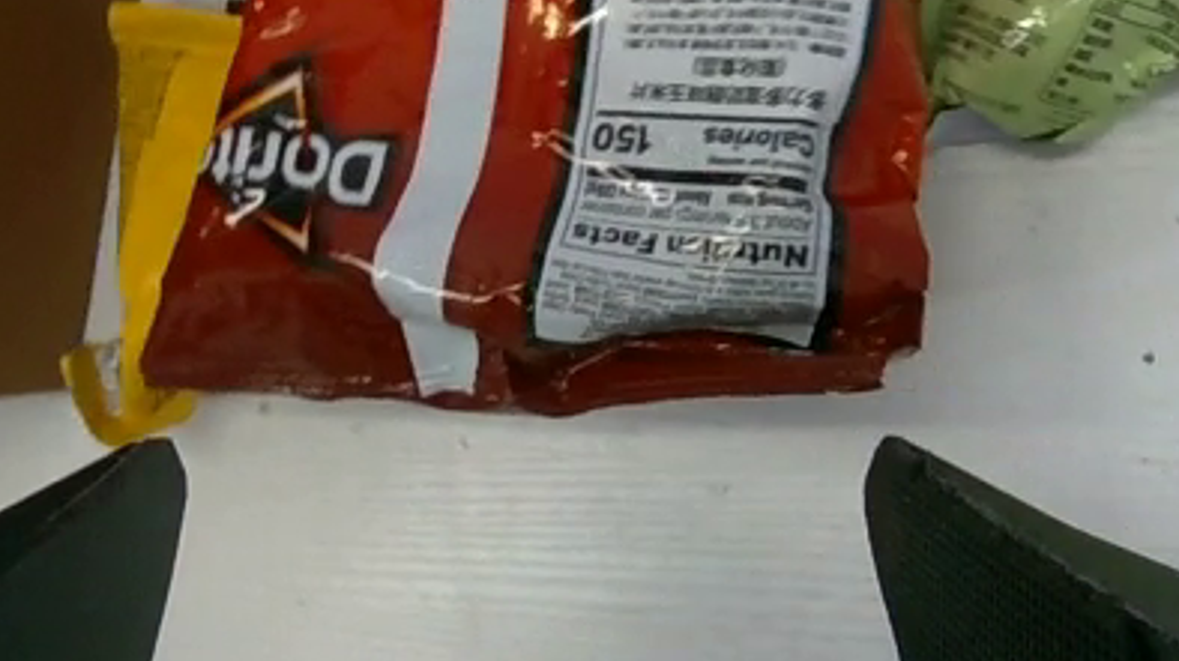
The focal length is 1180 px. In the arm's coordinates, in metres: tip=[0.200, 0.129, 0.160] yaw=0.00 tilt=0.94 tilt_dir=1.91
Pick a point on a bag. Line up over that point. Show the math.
Bag: at (573, 124)
Where the gripper would land: (702, 398)
Gap right in the image: about -0.023 m
Gap up in the image: about 0.052 m
Image right, in the arm's axes = (cos(yaw), sin(yaw)) = (cos(0.00), sin(0.00)) = (1.000, 0.000)
Image up, in the arm's axes = (-sin(yaw), cos(yaw)) = (0.000, 1.000)
Move = gap right * image right + gap up * image up = -0.023 * (1.000, 0.000) + 0.052 * (0.000, 1.000) = (-0.023, 0.052) m
New position = tip + move = (0.200, 0.129) + (-0.023, 0.052) = (0.177, 0.181) m
Length of the move = sqrt((-0.023)^2 + 0.052^2) = 0.057 m
Lined up to begin with (within 0.02 m)? 0.057 >= 0.02, so no
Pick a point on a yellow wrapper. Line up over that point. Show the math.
Yellow wrapper: at (175, 49)
Where the gripper would land: (702, 398)
Gap right in the image: about -0.159 m
Gap up in the image: about 0.087 m
Image right, in the arm's axes = (cos(yaw), sin(yaw)) = (cos(0.00), sin(0.00)) = (1.000, 0.000)
Image up, in the arm's axes = (-sin(yaw), cos(yaw)) = (0.000, 1.000)
Move = gap right * image right + gap up * image up = -0.159 * (1.000, 0.000) + 0.087 * (0.000, 1.000) = (-0.159, 0.087) m
New position = tip + move = (0.200, 0.129) + (-0.159, 0.087) = (0.041, 0.216) m
Length of the move = sqrt((-0.159)^2 + 0.087^2) = 0.181 m
Lined up to begin with (within 0.02 m)? 0.181 >= 0.02, so no
